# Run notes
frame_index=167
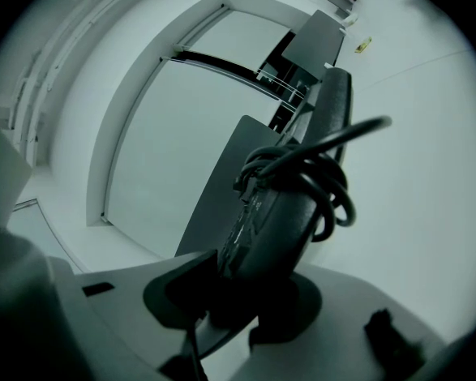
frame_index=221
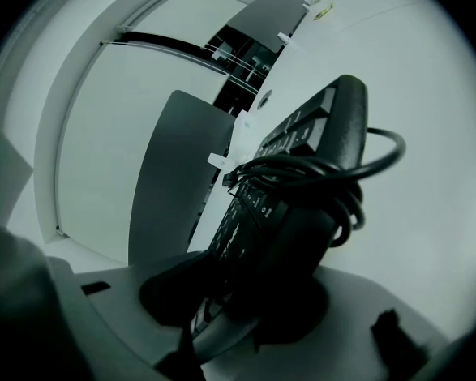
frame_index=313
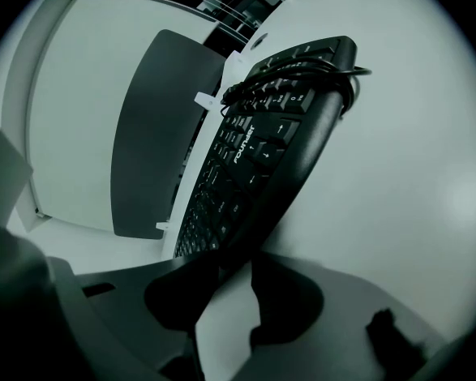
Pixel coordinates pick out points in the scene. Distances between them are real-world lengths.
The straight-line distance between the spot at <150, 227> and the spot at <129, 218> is 101mm.
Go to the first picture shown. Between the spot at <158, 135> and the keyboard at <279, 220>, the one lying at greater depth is the spot at <158, 135>.
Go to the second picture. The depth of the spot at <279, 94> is 219mm.
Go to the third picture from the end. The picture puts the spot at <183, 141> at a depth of 605mm.
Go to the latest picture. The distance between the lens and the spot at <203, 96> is 307mm.
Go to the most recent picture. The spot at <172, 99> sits 276mm from the camera.
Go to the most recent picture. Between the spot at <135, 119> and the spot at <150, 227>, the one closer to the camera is the spot at <135, 119>.
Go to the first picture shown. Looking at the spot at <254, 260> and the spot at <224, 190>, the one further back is the spot at <224, 190>.
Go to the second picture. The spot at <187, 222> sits 427mm from the camera.
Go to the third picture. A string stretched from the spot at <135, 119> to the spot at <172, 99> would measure 124mm.
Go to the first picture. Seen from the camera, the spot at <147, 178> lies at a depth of 635mm.
